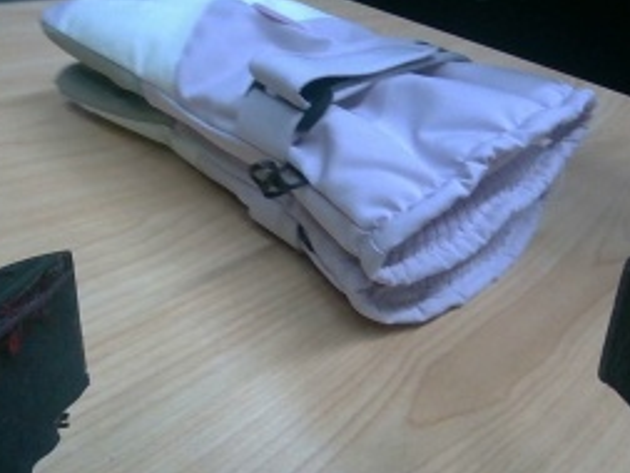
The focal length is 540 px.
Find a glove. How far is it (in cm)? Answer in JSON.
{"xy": [389, 148], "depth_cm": 16.3}
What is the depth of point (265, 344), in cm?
17.3
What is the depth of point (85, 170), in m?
0.247
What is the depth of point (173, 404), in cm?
15.2
